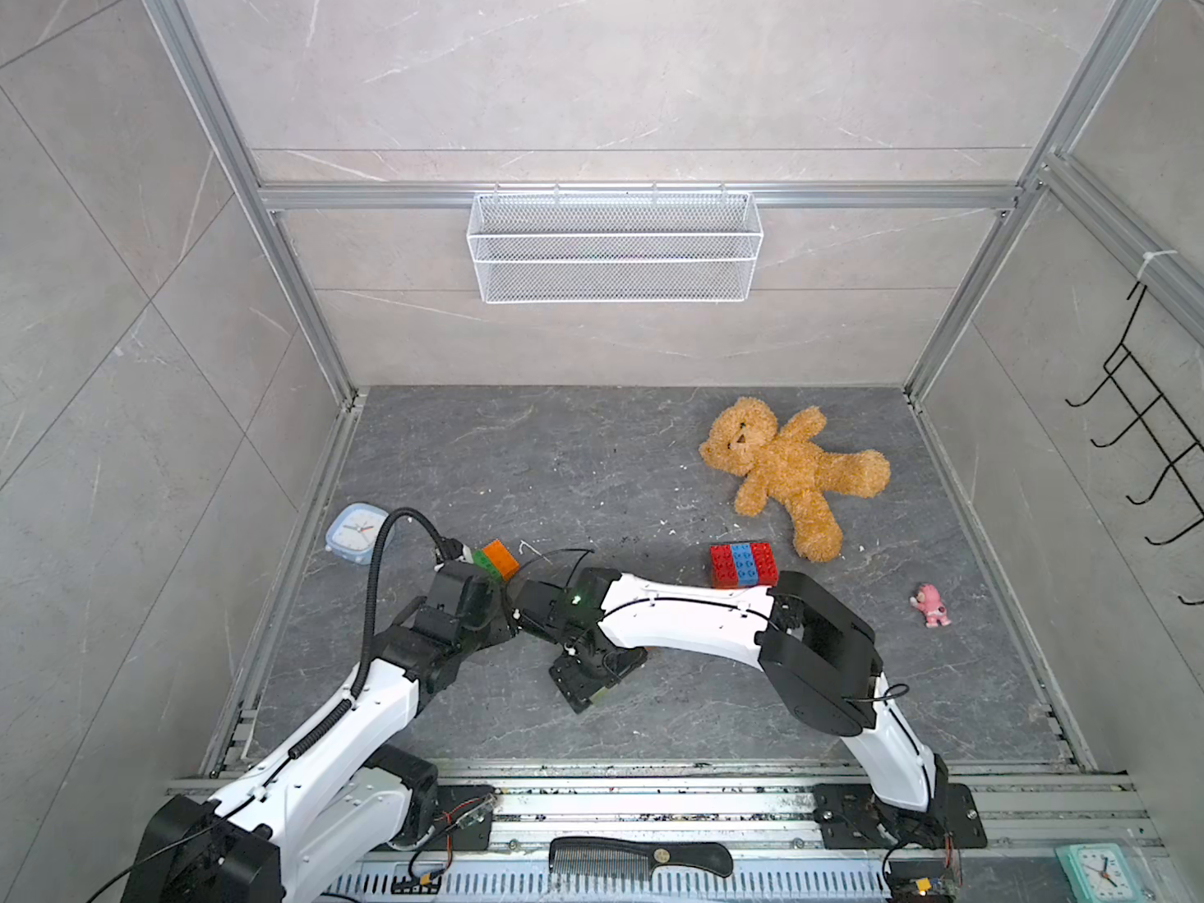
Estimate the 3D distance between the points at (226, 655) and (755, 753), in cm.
78.3
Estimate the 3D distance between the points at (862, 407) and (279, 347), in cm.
110.8
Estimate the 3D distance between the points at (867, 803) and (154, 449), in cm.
100.0
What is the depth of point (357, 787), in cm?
61.0
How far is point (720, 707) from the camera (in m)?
0.840
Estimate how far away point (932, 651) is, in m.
0.891
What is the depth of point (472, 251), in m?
0.887
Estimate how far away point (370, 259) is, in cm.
104.3
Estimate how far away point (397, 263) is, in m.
1.040
